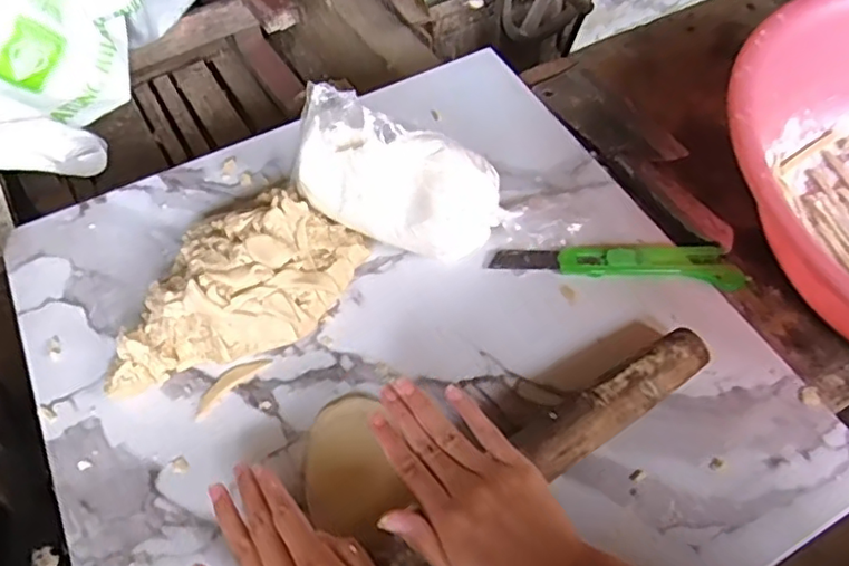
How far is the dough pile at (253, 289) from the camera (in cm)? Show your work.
Edges: (279, 183), (129, 396)
Actual span across the view ≈ 19.7 cm
Span in the image = √((279 - 129)² + (396 - 183)²) = 261 px
Focal length ≈ 670 px
Depth = focal length · actual span / span in the image = 670 · 19.7 / 261 = 50.6 cm
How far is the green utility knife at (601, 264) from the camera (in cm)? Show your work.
Edges: (494, 252), (745, 276)
Actual span across the view ≈ 20.2 cm
Span in the image = √((745 - 494)² + (276 - 252)²) = 252 px
Depth = focal length · actual span / span in the image = 670 · 20.2 / 252 = 53.7 cm
